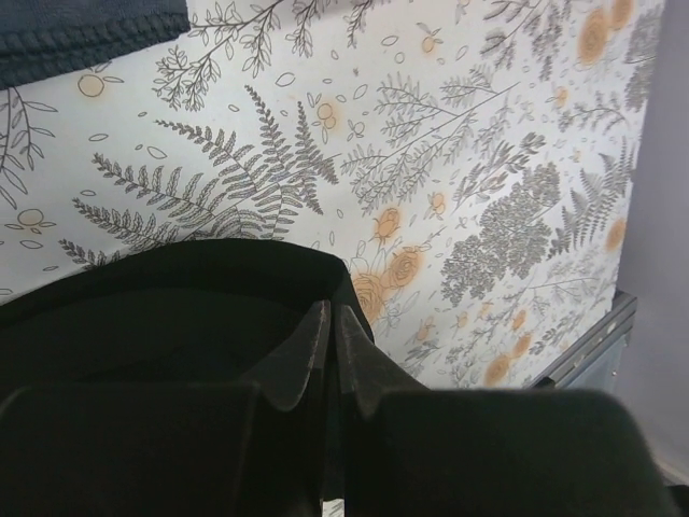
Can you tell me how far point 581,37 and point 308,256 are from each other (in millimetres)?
279

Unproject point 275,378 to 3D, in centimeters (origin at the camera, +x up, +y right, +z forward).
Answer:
(-2.2, -1.2, 8.1)

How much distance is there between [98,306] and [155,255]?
32 millimetres

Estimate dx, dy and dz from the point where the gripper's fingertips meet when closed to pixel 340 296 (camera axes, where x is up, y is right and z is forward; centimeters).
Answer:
(-0.1, 0.4, 9.0)

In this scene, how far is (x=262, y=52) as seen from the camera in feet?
0.624

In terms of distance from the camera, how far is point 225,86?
186 mm

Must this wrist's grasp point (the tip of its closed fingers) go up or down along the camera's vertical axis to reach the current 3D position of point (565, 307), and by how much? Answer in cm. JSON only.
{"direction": "down", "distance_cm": 3.2}

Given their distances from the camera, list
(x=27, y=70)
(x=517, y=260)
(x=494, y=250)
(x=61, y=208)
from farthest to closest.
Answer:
(x=517, y=260) > (x=494, y=250) > (x=61, y=208) > (x=27, y=70)

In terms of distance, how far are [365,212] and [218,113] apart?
105 mm

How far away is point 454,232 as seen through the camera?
311mm

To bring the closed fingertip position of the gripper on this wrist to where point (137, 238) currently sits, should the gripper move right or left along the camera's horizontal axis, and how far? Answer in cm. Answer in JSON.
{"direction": "left", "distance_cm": 8.7}

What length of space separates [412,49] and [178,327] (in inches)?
7.71

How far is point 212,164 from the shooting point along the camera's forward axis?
0.639 feet

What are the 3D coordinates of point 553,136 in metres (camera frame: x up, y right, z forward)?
(0.103, 0.178, 0.342)

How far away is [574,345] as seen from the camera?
517 millimetres

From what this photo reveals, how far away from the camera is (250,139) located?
0.659 ft

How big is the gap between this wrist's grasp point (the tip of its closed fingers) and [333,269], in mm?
89

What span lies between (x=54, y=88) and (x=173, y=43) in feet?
0.157

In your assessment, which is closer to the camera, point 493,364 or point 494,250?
point 494,250

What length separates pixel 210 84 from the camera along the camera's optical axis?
18.2 cm

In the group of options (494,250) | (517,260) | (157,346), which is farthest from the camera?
(517,260)

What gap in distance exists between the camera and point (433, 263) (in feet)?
1.014

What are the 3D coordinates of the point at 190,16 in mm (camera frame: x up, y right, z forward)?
(100, -59, 169)

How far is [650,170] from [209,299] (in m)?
0.508

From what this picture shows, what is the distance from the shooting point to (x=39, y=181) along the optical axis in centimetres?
16.0

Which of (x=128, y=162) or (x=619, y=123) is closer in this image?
(x=128, y=162)

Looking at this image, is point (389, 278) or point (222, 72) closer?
point (222, 72)
